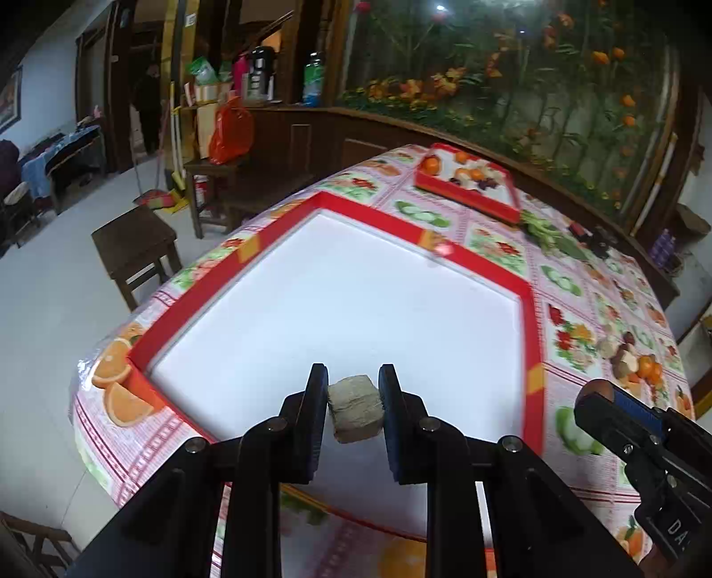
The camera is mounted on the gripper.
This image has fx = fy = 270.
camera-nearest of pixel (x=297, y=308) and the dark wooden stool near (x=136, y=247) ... pixel (x=297, y=308)
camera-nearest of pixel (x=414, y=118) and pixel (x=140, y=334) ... pixel (x=140, y=334)
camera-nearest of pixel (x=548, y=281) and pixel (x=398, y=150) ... pixel (x=548, y=281)
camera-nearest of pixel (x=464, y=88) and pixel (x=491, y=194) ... pixel (x=491, y=194)
